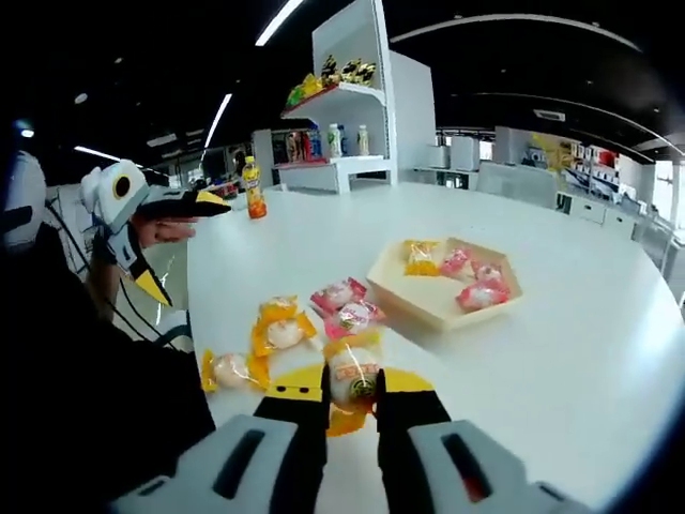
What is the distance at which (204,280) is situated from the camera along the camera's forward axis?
354mm

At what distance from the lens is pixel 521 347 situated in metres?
0.176

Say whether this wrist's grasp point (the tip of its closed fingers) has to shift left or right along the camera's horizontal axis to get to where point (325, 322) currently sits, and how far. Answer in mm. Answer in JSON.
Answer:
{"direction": "left", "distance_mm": 39}

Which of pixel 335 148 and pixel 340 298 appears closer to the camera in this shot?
pixel 340 298

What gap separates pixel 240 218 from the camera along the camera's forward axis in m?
0.767

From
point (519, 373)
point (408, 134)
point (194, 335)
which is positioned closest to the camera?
point (519, 373)

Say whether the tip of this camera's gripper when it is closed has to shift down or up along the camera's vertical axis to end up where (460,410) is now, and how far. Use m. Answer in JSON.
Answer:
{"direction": "down", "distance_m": 0.068}

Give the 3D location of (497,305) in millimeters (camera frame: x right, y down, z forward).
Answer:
(149, 50, 195)

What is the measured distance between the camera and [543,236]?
0.434 m

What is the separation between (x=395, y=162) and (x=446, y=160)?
1622 millimetres

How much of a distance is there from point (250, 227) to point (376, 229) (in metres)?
0.388

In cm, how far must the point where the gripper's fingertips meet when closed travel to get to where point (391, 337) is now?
10.3

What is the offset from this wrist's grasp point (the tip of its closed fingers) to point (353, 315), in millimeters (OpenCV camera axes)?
(-10, 4, 101)

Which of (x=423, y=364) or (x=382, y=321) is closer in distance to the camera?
(x=423, y=364)

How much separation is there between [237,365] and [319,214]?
1.857 feet

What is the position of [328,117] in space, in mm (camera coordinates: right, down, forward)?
(-156, -904, 1246)

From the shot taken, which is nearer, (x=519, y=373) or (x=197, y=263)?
(x=519, y=373)

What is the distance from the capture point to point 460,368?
174 millimetres

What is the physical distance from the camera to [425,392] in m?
0.077

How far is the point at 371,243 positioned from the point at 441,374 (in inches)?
12.14

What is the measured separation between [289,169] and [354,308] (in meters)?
1.248

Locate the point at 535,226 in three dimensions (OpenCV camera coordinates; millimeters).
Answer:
(544, -93, 502)

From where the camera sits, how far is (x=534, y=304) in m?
0.229

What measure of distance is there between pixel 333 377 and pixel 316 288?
222 mm

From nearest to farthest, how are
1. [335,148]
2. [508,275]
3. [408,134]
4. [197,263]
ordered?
[508,275] < [197,263] < [335,148] < [408,134]

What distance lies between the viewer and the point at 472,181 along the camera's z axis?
2.081 metres

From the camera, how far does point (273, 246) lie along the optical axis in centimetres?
47.2
